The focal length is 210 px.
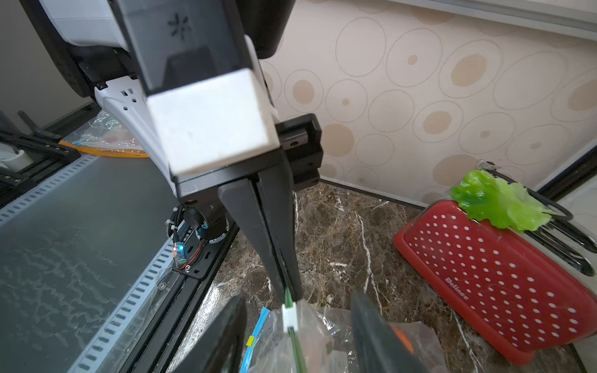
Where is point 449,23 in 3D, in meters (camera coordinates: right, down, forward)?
(0.283, -0.280, 0.388)

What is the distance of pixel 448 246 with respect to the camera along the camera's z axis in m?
0.390

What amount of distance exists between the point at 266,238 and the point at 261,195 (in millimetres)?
25

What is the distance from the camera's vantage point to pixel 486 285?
0.357 meters

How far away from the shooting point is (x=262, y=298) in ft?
1.322

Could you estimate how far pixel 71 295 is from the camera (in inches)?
14.59

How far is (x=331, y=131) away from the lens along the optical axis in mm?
590

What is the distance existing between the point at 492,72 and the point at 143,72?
1.940ft

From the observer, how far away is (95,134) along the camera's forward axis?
2.033ft

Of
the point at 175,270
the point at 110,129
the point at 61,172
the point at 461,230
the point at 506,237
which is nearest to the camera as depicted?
the point at 506,237

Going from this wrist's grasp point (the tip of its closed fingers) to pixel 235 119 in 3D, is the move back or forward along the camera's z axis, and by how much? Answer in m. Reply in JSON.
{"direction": "back", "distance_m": 0.037}

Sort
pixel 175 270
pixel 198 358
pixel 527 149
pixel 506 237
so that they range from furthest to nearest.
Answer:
pixel 527 149
pixel 175 270
pixel 506 237
pixel 198 358

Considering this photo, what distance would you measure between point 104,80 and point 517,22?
0.654 m

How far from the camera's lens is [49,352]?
0.319 m

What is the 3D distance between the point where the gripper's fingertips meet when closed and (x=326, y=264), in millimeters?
390

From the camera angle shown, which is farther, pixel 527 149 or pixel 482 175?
pixel 527 149

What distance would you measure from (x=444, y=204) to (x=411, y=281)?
181mm

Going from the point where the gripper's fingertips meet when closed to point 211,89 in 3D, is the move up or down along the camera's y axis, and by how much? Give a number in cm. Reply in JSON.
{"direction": "up", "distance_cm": 7.5}

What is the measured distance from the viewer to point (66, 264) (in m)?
0.402

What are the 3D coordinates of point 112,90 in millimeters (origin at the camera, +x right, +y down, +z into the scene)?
(-270, -128, 302)

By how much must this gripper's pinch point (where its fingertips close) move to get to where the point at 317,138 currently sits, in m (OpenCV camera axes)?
(0.013, -0.081, 0.052)

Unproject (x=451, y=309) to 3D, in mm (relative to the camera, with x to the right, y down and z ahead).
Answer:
(315, 237, 426)

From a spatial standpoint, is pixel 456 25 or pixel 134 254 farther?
pixel 134 254

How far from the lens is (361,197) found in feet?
1.987

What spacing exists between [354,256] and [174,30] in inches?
19.50

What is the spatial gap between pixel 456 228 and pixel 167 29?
0.459 meters

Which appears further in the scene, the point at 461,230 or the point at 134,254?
the point at 134,254
